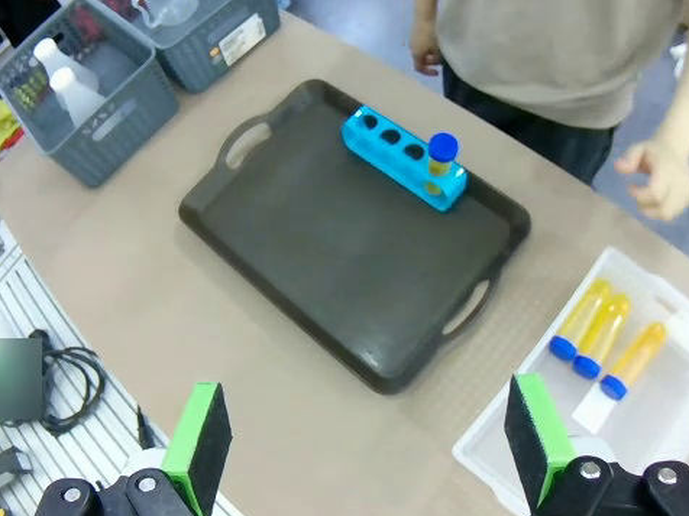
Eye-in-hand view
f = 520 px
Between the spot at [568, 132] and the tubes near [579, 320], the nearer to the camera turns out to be the tubes near [579, 320].
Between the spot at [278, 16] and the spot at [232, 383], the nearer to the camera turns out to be the spot at [232, 383].
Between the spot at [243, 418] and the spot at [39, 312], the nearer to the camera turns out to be the spot at [243, 418].
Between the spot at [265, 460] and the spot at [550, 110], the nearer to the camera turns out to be the spot at [265, 460].
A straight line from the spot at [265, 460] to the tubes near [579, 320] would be 40.2 cm long.
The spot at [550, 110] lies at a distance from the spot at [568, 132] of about 6.1 cm.
